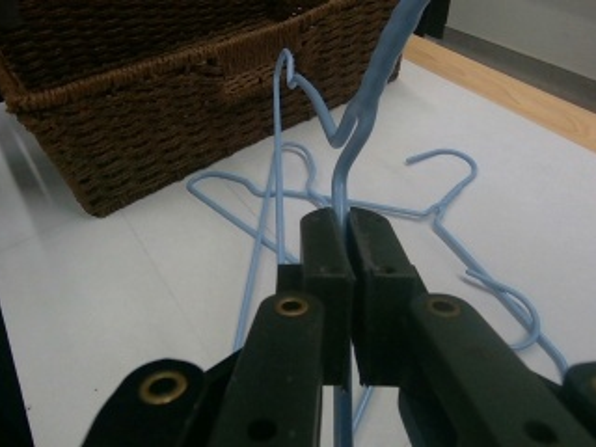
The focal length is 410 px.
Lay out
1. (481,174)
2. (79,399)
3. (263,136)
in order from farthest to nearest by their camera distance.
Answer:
(263,136)
(481,174)
(79,399)

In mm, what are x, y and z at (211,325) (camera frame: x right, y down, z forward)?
(-60, 71, 284)

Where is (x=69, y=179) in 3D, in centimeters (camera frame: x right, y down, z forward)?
(-17.9, -3.5, 32.0)

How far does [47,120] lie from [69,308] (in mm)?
135

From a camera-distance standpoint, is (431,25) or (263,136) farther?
(431,25)

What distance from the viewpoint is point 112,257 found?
0.33m

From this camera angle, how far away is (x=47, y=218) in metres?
0.36

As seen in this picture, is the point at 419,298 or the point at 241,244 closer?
the point at 419,298

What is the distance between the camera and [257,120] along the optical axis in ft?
1.31

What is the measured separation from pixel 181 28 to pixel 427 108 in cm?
35.0

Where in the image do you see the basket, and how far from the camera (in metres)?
(142, 95), 0.310 metres

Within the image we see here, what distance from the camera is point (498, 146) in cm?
39.2

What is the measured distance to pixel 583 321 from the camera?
0.27m

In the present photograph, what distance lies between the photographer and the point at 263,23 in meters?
0.60

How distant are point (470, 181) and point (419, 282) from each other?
31.8 cm

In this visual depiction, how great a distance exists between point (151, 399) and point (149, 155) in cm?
32.7

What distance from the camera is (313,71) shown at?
40.4 centimetres

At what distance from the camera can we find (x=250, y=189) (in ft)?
1.21
